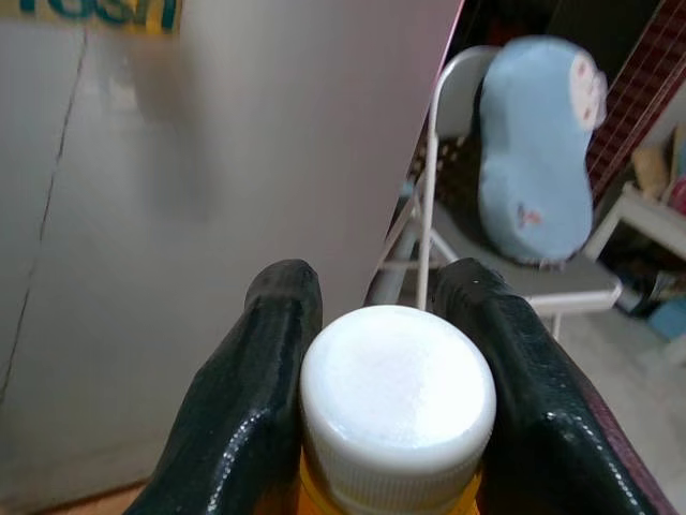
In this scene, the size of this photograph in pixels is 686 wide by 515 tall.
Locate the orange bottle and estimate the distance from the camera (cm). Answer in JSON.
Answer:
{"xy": [391, 430], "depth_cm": 5.8}

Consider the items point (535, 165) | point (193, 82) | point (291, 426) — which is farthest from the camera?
point (535, 165)

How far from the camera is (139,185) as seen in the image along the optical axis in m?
0.33

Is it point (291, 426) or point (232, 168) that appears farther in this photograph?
point (232, 168)

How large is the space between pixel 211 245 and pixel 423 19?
26.5 cm

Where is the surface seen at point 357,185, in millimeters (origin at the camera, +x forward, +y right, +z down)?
(433, 15, -67)

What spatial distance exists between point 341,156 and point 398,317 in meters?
0.34

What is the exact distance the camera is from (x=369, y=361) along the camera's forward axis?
0.215ft

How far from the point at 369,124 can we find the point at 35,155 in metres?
0.26

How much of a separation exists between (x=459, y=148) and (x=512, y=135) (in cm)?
16.5

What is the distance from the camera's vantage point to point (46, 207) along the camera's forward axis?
31.2 cm

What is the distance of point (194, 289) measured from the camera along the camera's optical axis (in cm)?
41.6

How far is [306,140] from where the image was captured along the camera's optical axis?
0.37 metres

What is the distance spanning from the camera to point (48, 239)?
328 mm

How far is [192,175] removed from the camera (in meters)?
0.34

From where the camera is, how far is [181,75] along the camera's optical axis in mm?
295

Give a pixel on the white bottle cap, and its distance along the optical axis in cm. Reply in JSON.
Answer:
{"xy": [397, 390], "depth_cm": 6.2}

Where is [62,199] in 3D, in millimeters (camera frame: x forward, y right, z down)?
(313, -202, -38)

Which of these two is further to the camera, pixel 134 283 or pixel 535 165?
pixel 535 165
